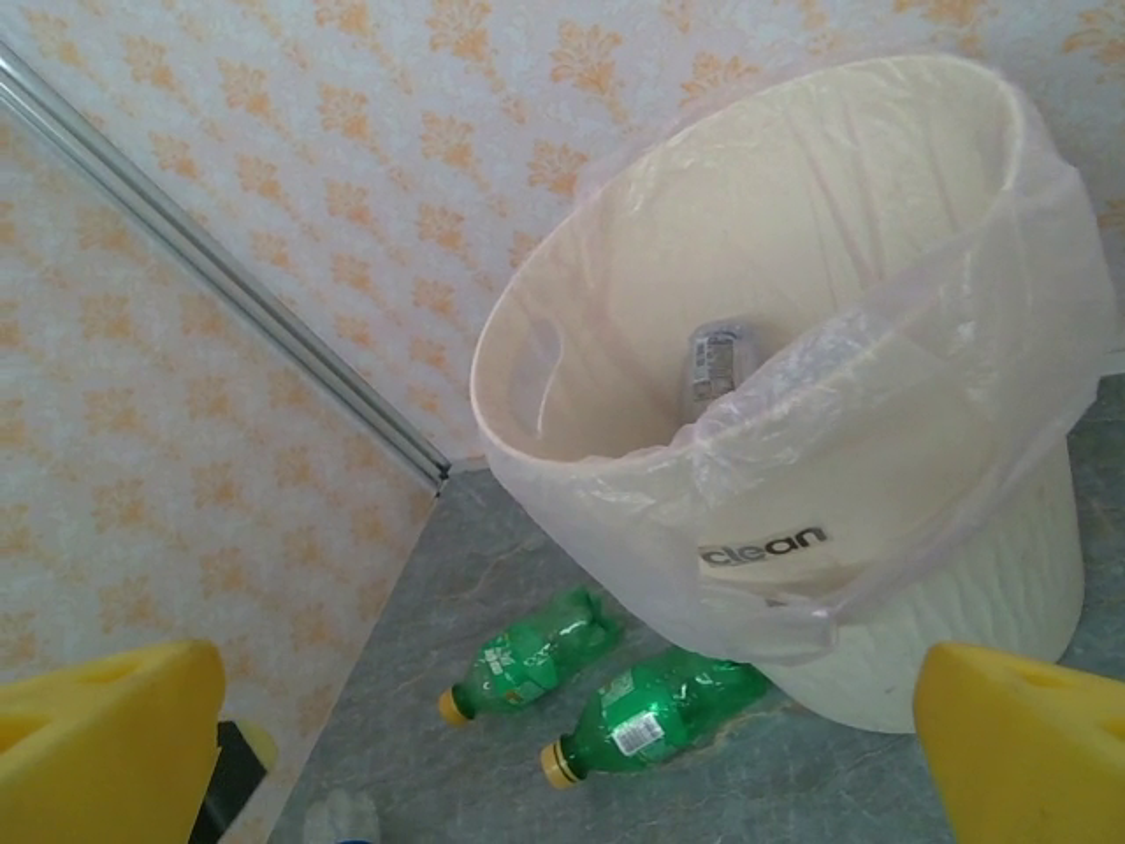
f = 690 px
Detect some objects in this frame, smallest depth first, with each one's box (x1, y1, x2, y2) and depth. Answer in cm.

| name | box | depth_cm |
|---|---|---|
| white trash can | [471, 55, 1116, 731] | 18.4 |
| clear plastic bottle | [684, 320, 763, 422] | 43.7 |
| green plastic bottle | [540, 647, 770, 788] | 45.0 |
| green plastic bottle | [439, 587, 622, 726] | 54.8 |

